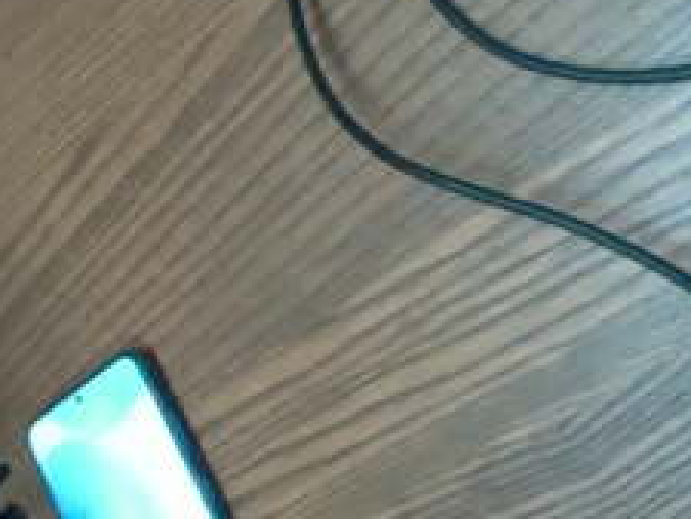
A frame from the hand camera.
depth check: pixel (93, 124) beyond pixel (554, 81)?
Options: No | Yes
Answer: Yes
